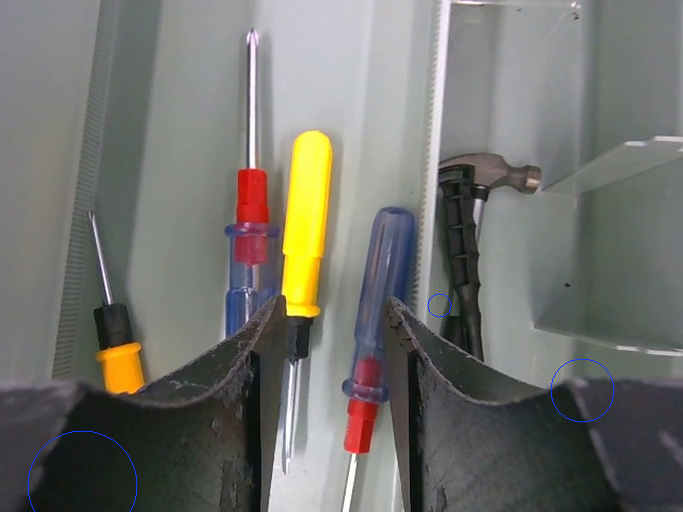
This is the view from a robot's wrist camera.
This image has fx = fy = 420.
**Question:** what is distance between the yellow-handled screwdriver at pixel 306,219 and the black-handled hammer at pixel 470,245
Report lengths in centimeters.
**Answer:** As the crow flies, the yellow-handled screwdriver at pixel 306,219 to the black-handled hammer at pixel 470,245 is 15.1 centimetres.

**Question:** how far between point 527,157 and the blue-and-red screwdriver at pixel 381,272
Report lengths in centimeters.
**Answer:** The distance from point 527,157 to the blue-and-red screwdriver at pixel 381,272 is 20.3 centimetres.

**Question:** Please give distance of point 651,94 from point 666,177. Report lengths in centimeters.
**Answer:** Point 651,94 and point 666,177 are 5.5 centimetres apart.

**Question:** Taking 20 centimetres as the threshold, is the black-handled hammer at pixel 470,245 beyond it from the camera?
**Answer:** Yep.

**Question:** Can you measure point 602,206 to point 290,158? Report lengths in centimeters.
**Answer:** The real-world distance between point 602,206 and point 290,158 is approximately 21.2 centimetres.

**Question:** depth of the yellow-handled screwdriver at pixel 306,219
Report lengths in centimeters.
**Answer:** In camera coordinates, the yellow-handled screwdriver at pixel 306,219 has a depth of 17.7 centimetres.

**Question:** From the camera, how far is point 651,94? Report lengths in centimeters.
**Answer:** The depth of point 651,94 is 23.6 centimetres.

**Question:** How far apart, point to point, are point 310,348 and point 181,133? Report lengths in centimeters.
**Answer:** Measured point to point, point 310,348 and point 181,133 are 11.7 centimetres apart.

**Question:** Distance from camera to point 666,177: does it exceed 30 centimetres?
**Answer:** Nope.

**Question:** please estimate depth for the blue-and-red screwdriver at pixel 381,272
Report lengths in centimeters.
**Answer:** The blue-and-red screwdriver at pixel 381,272 sits 17.4 centimetres from the camera.

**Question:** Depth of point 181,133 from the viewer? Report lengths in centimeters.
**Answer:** Point 181,133 has a depth from the camera of 19.7 centimetres.

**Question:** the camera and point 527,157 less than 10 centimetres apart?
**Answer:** Nope.

